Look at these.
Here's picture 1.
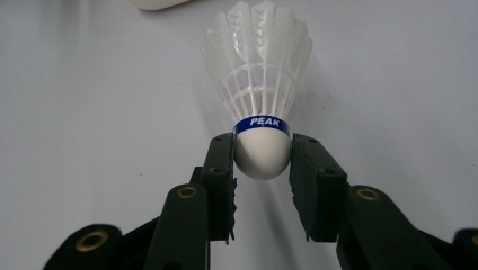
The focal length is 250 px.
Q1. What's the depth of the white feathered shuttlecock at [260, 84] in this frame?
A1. 11.3 centimetres.

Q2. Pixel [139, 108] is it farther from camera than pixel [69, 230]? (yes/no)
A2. Yes.

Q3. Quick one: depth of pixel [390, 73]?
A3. 16.7 centimetres.

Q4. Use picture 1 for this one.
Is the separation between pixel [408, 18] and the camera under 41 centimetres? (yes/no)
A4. Yes.

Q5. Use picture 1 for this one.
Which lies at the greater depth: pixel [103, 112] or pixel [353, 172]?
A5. Pixel [103, 112].

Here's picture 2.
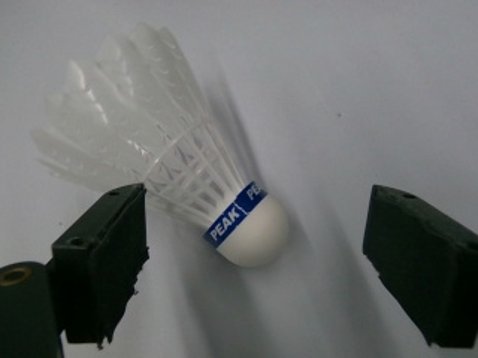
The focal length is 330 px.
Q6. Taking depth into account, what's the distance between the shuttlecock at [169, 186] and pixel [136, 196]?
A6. 1.2 centimetres.

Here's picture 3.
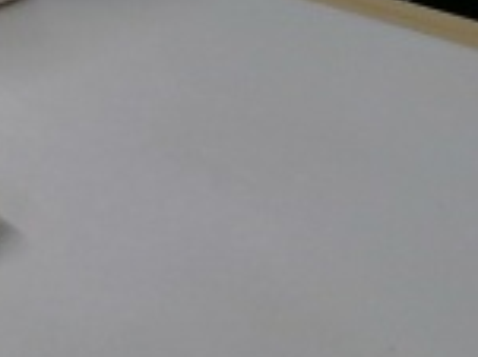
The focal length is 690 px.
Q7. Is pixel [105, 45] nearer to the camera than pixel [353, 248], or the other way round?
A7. Pixel [353, 248].

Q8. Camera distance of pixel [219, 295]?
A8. 24.3 centimetres.

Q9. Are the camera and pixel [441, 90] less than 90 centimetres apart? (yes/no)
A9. Yes.

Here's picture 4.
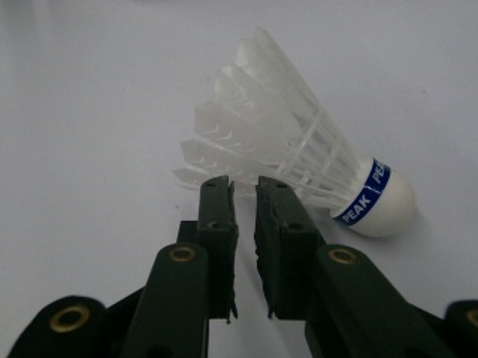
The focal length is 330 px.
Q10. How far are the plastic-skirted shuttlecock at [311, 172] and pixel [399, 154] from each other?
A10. 5.2 centimetres.

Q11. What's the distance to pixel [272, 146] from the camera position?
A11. 13.4 centimetres.

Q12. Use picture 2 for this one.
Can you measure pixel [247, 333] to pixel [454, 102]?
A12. 12.5 centimetres.

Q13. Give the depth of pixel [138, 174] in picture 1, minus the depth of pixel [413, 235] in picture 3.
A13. -11.7 centimetres.

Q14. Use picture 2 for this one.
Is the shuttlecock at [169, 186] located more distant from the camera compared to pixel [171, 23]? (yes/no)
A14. No.

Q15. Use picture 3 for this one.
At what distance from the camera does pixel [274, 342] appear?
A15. 22.6 centimetres.

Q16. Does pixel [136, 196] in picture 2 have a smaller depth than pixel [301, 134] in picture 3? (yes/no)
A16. Yes.

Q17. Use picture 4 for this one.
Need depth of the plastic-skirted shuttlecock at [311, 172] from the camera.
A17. 11.7 centimetres.

